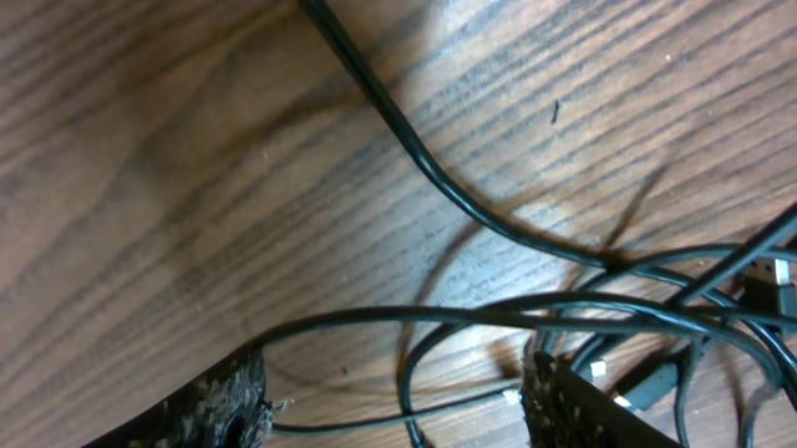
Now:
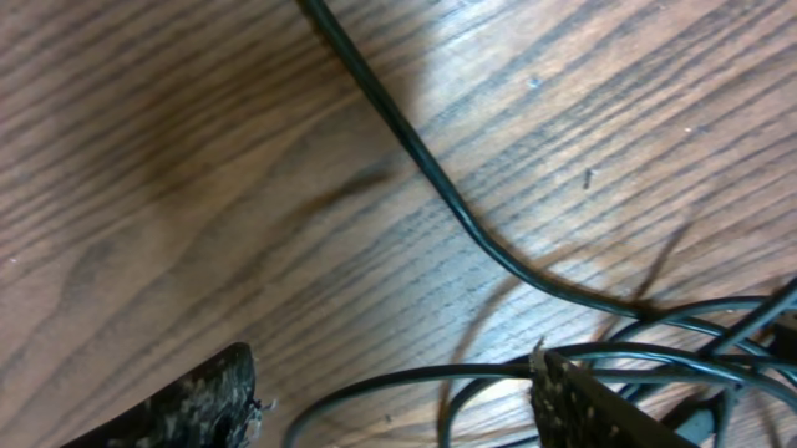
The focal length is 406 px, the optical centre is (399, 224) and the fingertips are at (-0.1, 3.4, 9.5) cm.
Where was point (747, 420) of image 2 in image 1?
[712, 374]
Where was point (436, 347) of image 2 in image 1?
[393, 297]
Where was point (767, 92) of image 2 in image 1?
[758, 15]
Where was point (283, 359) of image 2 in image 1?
[228, 307]
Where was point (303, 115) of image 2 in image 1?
[229, 26]
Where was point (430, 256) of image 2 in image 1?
[383, 197]
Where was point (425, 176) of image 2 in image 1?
[372, 105]
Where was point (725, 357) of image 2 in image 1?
[693, 308]
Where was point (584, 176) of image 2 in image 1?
[552, 108]
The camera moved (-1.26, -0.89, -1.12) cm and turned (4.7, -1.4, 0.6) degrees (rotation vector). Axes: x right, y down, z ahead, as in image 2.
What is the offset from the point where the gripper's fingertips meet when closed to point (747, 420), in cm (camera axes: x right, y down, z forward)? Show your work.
In image 1: (712, 374)
Lens distortion: small
Corrected for the turn = (712, 374) rotated by (-4.7, 1.4, -0.6) degrees = (741, 413)
Parallax in y = 413 - 420 = -7 px, too small to triangulate
Estimated depth ≈ 18.8 cm
Right of the camera ≈ 16.3 cm
Down from the camera ≈ 9.2 cm
From the fingertips = (right, down, depth) - fingertips = (16.3, 9.2, 18.8) - (-0.1, 3.4, 9.5) = (16.4, 5.8, 9.3) cm
Between the fingers? no
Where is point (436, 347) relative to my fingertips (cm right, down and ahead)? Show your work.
In image 1: (393, 297)
Lens distortion: small
Corrected for the turn = (393, 297) rotated by (-4.7, 1.4, -0.6) degrees = (404, 332)
Parallax in x = 404 - 436 = -32 px
Pixels from centre = 404 - 399 = 5 px
Depth = (focal length * move right - pixels from centre * move ahead) / parallax = (406 * (-1.26) - 5 * (-1.12)) / (-32) = (-511.56 - (-5.6)) / (-32) = -505.96 / (-32) = 15.8 cm
Right of the camera = (x - centre x) * depth / focal length = (436 - 399) * 15.8 / 406 = 1.4 cm
Down from the camera = (y - centre y) * depth / focal length = (347 - 224) * 15.8 / 406 = 4.8 cm
From the fingertips = (right, down, depth) - fingertips = (1.4, 4.8, 15.8) - (-0.1, 3.4, 9.5) = (1.5, 1.4, 6.3) cm
Between the fingers? no
